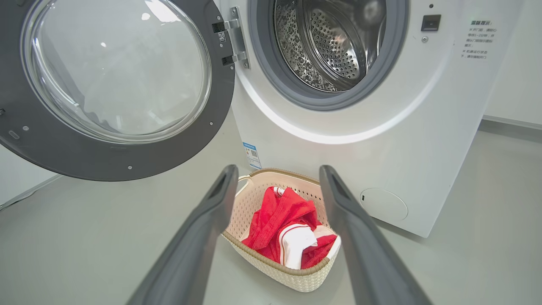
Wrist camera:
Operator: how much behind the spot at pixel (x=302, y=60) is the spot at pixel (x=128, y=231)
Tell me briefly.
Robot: Looks like 21.3 cm.
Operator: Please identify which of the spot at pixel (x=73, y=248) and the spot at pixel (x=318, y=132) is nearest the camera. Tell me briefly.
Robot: The closer one is the spot at pixel (x=318, y=132).
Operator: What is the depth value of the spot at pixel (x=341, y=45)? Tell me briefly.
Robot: That's 39.4 cm.
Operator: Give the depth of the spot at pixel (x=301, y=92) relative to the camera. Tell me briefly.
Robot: The camera is 49.8 cm from the spot at pixel (x=301, y=92).
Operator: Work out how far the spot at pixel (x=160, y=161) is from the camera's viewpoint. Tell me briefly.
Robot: Approximately 46.6 cm.
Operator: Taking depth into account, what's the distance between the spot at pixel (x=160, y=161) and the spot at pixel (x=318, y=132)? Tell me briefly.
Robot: It comes to 37.5 cm.
